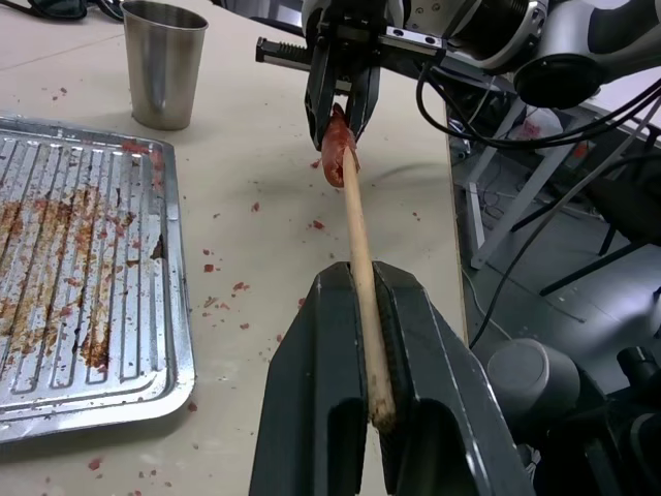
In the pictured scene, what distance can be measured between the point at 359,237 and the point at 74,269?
0.17m

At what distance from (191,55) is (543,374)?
420 mm

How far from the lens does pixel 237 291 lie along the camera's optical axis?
222mm

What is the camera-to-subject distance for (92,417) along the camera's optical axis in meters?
0.15

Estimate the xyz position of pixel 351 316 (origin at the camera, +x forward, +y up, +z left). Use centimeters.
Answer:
(7.1, -1.1, -0.4)

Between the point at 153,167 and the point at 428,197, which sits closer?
the point at 153,167

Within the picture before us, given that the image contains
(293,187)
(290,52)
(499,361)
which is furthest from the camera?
(499,361)

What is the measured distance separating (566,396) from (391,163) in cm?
27.4

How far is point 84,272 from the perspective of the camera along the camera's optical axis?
20.8cm

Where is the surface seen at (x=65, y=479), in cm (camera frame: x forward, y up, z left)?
(14.2, -8.0, 9.1)

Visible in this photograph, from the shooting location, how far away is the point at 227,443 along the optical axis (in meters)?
0.16

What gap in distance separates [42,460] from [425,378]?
153 mm

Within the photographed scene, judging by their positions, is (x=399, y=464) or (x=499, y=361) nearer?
(x=399, y=464)

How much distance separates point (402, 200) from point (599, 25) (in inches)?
7.61

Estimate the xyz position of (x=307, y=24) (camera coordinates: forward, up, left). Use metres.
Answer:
(0.259, 0.145, 0.013)

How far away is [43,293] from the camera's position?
0.19m

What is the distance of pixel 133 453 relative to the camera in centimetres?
15.3

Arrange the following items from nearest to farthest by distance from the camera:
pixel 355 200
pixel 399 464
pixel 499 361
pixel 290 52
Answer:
pixel 399 464 → pixel 355 200 → pixel 290 52 → pixel 499 361

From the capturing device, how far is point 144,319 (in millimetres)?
196

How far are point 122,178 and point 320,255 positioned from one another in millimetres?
143

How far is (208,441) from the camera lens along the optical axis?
0.16 meters

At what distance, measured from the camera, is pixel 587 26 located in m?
0.30

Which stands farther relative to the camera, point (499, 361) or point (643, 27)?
point (499, 361)
